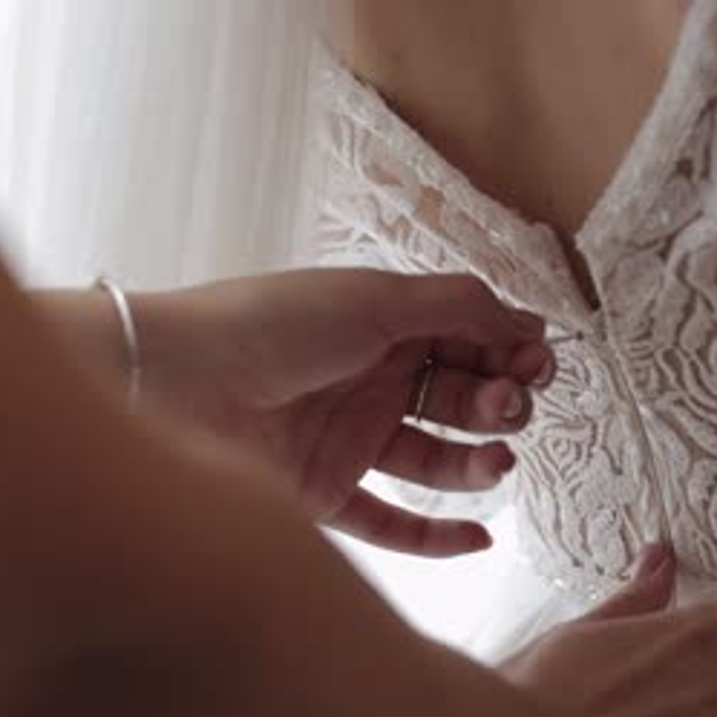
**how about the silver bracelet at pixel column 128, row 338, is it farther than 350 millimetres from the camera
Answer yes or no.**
yes

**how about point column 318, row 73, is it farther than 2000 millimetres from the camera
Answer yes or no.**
no

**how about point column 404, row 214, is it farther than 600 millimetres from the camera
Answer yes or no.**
yes

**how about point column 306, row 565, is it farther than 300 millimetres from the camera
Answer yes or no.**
yes

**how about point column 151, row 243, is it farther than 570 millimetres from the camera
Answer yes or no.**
yes

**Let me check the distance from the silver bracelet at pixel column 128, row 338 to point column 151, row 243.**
The straight-line distance between the silver bracelet at pixel column 128, row 338 and point column 151, row 243 is 53 millimetres.

